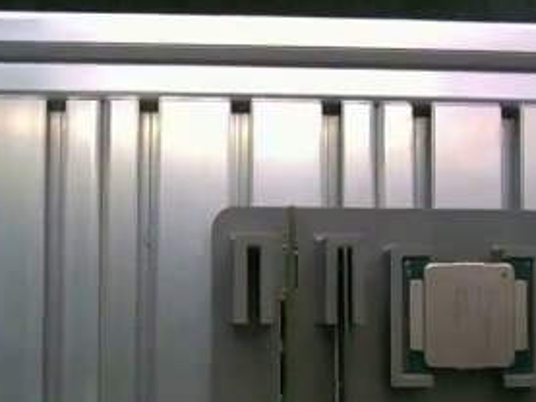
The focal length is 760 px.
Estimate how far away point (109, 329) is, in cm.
32.6
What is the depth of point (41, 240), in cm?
32.6
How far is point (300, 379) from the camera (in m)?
0.32
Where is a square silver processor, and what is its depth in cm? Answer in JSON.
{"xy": [469, 296], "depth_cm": 31.1}
